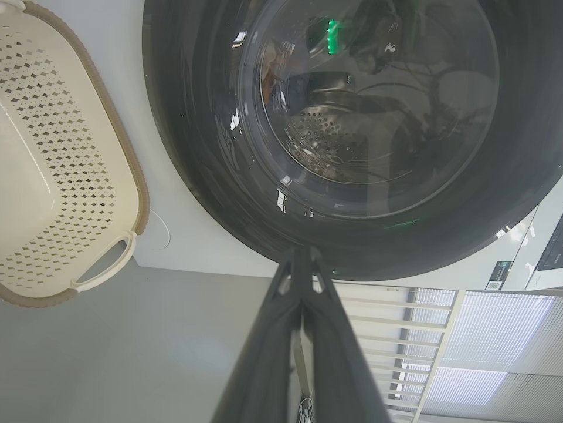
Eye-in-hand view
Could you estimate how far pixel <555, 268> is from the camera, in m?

Somewhere near 0.362 m.

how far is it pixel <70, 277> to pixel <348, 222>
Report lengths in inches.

It's about 13.3 in.

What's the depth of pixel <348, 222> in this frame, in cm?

37.4 cm from the camera.

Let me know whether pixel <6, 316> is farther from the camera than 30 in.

no

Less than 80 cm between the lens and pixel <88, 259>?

yes

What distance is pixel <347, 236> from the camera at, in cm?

Close to 37.5 cm.

